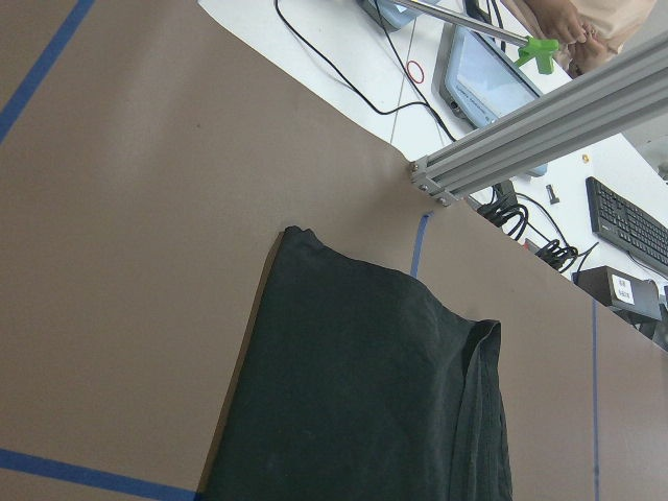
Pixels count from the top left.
> Which one is closer up, point (302,106) or point (49,123)?
It's point (49,123).
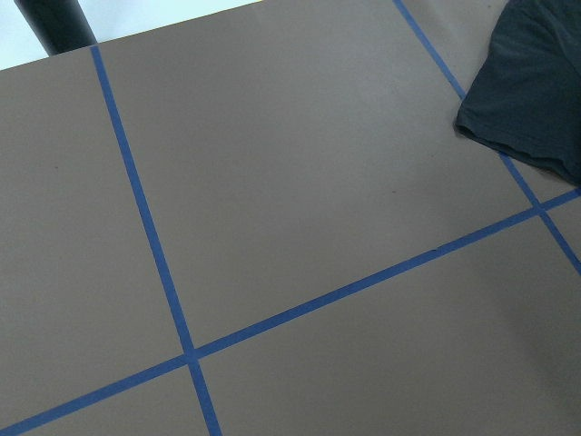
> Which one is closer up, point (489,296) or point (176,79)?
It's point (489,296).
